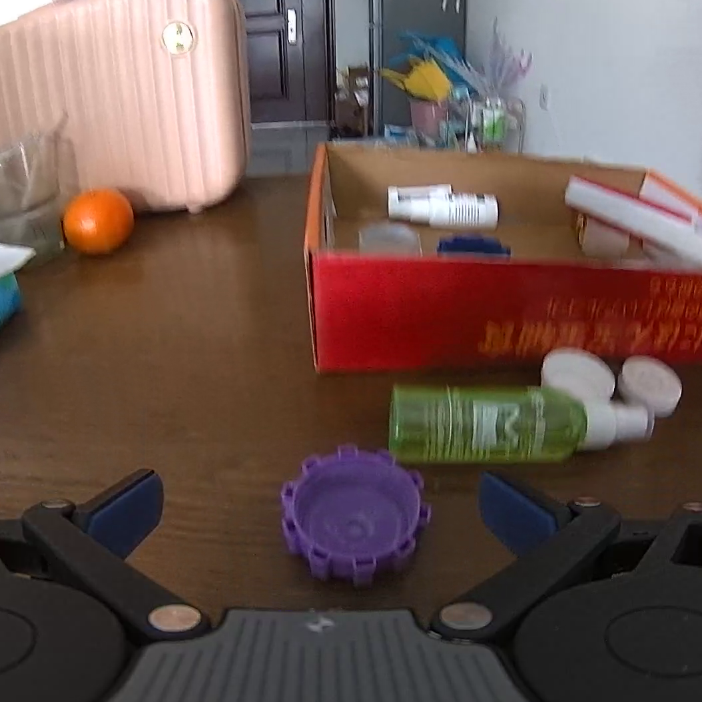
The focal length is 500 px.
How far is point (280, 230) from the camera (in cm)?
42.9
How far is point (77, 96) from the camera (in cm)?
38.0
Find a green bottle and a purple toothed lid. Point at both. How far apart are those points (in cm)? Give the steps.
Green bottle: pixel (485, 423), depth ≈ 19.7 cm
Purple toothed lid: pixel (353, 523), depth ≈ 18.1 cm
Offset across the image ≈ 6.6 cm
Depth offset = 19.7 − 18.1 = 1.6 cm
Total distance = √(offset across the image² + depth offset²) = √(6.6² + 1.6²) = 6.8 cm
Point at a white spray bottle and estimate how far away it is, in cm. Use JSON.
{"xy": [442, 206], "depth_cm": 41.2}
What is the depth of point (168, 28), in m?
0.352
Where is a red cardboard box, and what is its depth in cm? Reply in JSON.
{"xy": [524, 314], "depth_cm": 23.9}
